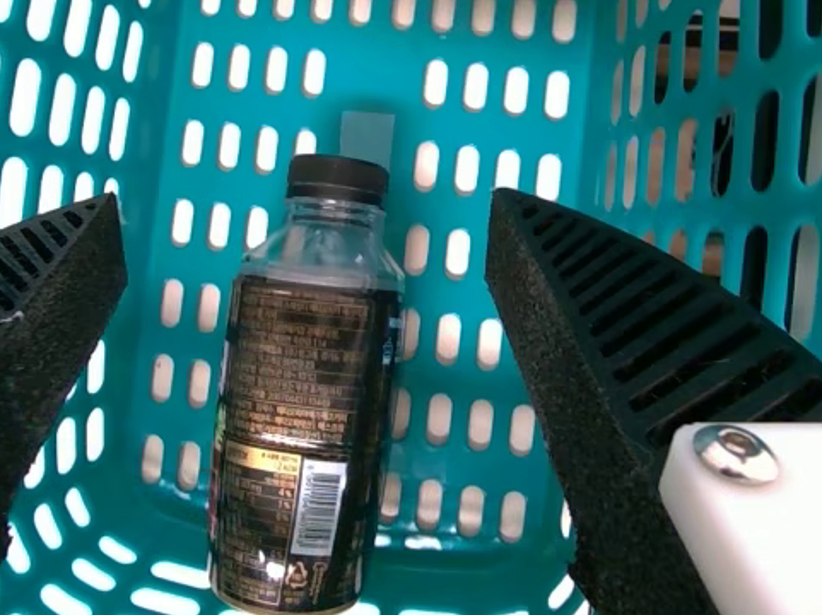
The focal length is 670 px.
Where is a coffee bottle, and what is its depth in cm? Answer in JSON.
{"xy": [305, 445], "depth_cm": 22.7}
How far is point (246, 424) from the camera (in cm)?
23.1
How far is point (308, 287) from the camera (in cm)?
23.2
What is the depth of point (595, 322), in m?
0.09
